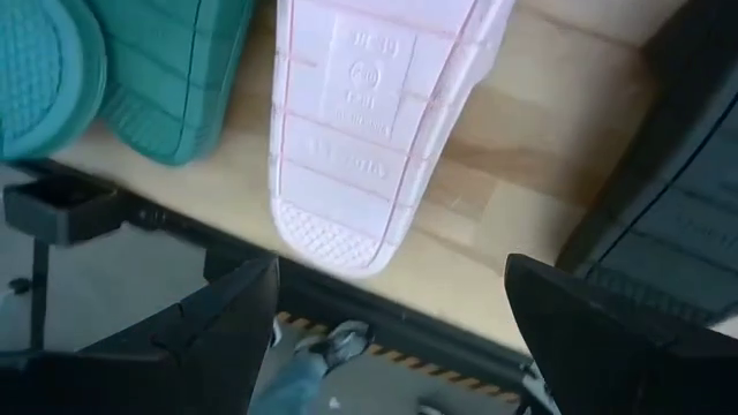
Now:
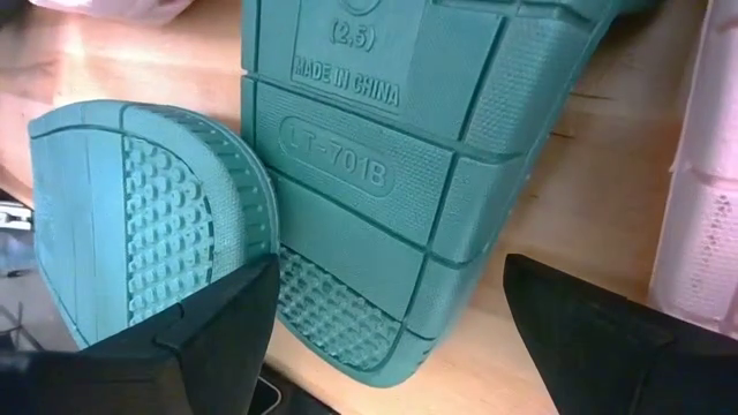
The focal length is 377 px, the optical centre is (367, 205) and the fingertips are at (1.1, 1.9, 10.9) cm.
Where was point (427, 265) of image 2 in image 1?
[189, 88]
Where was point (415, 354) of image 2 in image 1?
[190, 139]
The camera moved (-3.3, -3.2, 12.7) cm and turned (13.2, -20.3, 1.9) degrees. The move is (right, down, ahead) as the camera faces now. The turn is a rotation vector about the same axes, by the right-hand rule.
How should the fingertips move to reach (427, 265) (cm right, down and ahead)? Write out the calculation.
Same point in image 1: (189, 88)
Lens distortion: small
With the camera's turn undone = (189, 88) rotated by (-13.2, 20.3, -1.9) degrees = (336, 188)
Shift in x = 336 - 427 = -91 px
Pixels from centre = 336 - 367 = -31 px
Depth = (focal length · move right - pixels from centre · move ahead) / shift = (377 · (-3.3) - (-31) · 12.7) / (-91) = (-1244.1 - (-393.7)) / (-91) = -850.4 / (-91) = 9.3 cm
Right of the camera = (x - centre x) · depth / focal length = (427 - 367) · 9.3 / 377 = 1.5 cm
Down from the camera = (y - centre y) · depth / focal length = (265 - 205) · 9.3 / 377 = 1.5 cm
From the fingertips = (right, down, depth) - fingertips = (1.5, 1.5, 9.3) - (1.1, 1.9, 10.9) = (0.4, -0.4, -1.6) cm
If I closed now, would that point be between the fingertips? yes
